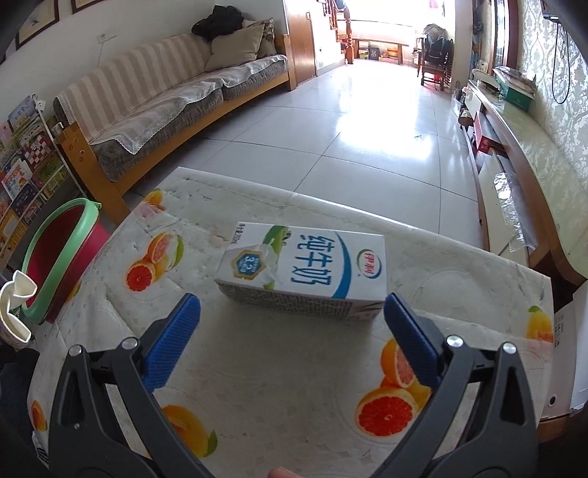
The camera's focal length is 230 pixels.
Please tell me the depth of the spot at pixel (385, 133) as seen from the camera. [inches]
45.9 inches
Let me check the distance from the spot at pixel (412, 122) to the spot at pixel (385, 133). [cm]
34.6 centimetres
